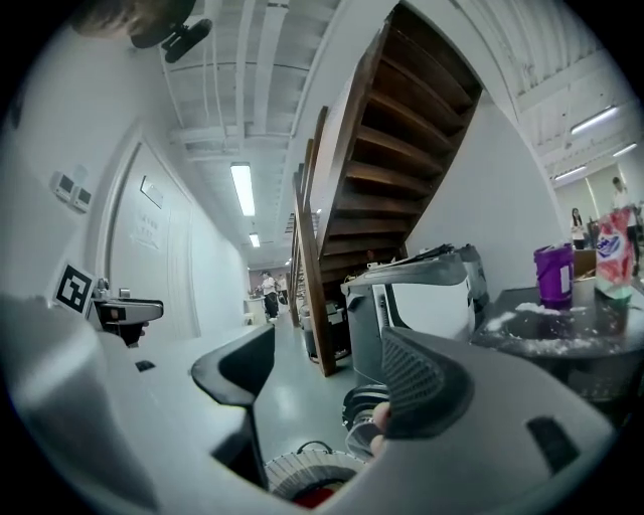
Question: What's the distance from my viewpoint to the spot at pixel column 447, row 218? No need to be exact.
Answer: The camera is 140cm from the spot at pixel column 447, row 218.

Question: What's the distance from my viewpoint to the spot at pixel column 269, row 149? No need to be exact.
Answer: The camera is 152cm from the spot at pixel column 269, row 149.

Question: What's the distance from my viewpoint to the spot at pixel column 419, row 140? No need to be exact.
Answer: The camera is 103cm from the spot at pixel column 419, row 140.

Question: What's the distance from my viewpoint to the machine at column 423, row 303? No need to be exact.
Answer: The camera is 54cm from the machine at column 423, row 303.

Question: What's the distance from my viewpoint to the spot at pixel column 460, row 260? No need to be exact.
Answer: The camera is 61cm from the spot at pixel column 460, row 260.

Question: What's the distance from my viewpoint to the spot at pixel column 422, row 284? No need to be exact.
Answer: The camera is 55cm from the spot at pixel column 422, row 284.

